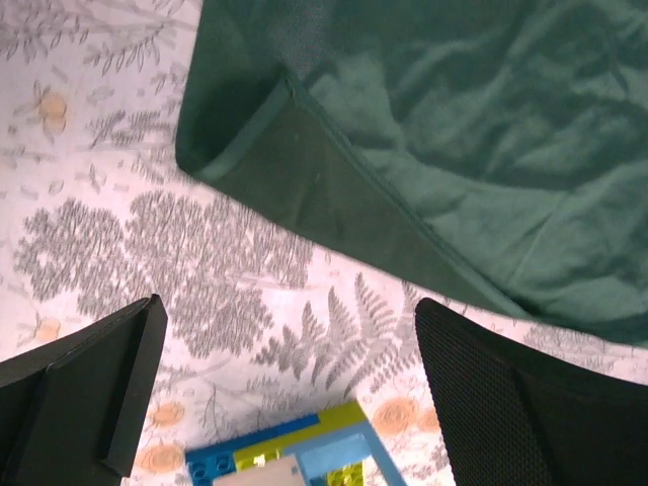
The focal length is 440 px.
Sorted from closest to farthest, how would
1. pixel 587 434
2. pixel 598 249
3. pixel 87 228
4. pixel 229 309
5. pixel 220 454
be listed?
pixel 587 434 → pixel 87 228 → pixel 229 309 → pixel 220 454 → pixel 598 249

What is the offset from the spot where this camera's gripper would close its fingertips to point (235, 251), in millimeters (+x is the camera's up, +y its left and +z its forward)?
(16, 37, 93)

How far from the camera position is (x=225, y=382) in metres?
0.276

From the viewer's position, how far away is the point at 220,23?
194 mm

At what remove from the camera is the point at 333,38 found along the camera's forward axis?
21.4 cm

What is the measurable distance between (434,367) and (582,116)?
234 mm

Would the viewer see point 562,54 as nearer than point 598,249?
Yes

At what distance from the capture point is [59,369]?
81 millimetres

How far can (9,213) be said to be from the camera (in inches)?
7.66

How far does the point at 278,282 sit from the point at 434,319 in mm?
142

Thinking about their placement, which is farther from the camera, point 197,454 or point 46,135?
point 197,454

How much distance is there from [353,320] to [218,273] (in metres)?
0.099

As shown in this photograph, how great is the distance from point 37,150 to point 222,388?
6.90 inches

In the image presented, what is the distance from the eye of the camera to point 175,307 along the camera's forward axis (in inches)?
9.59

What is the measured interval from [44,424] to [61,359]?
0.014 meters

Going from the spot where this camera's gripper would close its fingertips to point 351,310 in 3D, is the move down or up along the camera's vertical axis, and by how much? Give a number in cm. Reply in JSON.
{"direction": "down", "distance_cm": 2.4}

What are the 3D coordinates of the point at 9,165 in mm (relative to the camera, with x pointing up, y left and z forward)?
(35, 143, 187)

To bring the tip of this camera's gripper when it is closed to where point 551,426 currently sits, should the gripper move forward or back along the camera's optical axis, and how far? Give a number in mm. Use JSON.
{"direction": "back", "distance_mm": 76}

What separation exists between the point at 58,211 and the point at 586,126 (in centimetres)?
31.5

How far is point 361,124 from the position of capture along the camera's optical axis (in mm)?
237

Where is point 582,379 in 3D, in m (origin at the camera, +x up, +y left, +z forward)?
(-0.024, -0.046, 0.079)

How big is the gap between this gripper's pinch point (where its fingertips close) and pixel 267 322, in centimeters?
12.6

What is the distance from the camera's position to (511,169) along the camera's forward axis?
28.3 centimetres

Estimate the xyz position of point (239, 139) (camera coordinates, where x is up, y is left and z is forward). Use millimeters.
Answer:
(52, 43, 217)

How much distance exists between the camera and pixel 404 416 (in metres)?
0.349

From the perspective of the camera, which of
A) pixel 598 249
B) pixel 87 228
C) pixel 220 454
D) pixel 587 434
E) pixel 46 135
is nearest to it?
pixel 587 434
